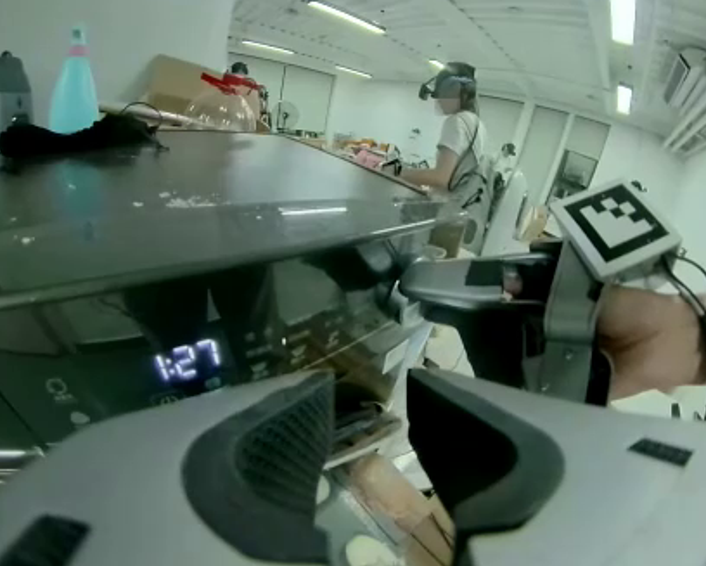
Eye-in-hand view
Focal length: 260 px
What's the range from the camera to the point at (296, 338)? I need it in meters. Round it. Digits only.
=> 0.16
Can you tell if the point at (215, 168) is more than 0.32 m away from the camera?
=> No
distance from the point at (215, 168) to the point at (525, 366)? I need it in meters. Round it. Digits only.
=> 0.31
How much is the distance from the point at (353, 113) to the point at (390, 364)? I need it in meters. Round it. Digits only.
=> 6.24
Give me the range from the camera to the point at (248, 42). I need it in meters. Round it. Digits only.
=> 3.93
What's the spatial distance between the point at (371, 353) and the point at (248, 42)? I need it in meters. Round it. Digits only.
=> 6.69
